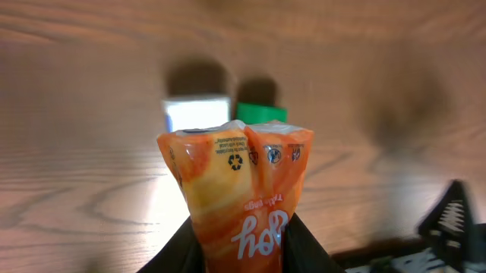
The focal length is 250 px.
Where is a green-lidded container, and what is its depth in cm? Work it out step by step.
Position in the image: (254, 114)
Edges: (236, 112), (286, 118)
Size in pixels = sqrt((286 - 236)^2 + (118 - 112)^2) = 50 px
True size: about 6.3 cm
Distance from the camera = focal length * true size / size in pixels = 250 * 6.3 / 50 = 31.5 cm
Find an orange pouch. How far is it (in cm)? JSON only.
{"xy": [237, 162], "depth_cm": 6.9}
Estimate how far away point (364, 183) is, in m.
0.43
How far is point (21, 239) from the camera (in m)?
0.33
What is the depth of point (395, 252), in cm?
46.9
